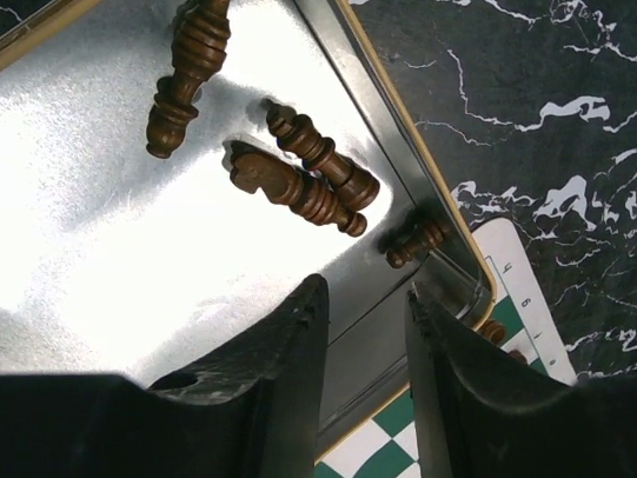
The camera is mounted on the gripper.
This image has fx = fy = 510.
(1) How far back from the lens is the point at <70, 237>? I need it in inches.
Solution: 7.7 inches.
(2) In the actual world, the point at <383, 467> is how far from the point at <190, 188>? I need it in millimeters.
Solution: 229 millimeters.
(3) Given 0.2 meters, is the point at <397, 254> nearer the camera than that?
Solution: No.
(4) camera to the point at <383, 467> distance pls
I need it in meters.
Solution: 0.329 meters.
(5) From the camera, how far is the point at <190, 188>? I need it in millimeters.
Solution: 203 millimeters.
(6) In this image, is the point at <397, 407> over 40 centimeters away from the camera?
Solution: No.
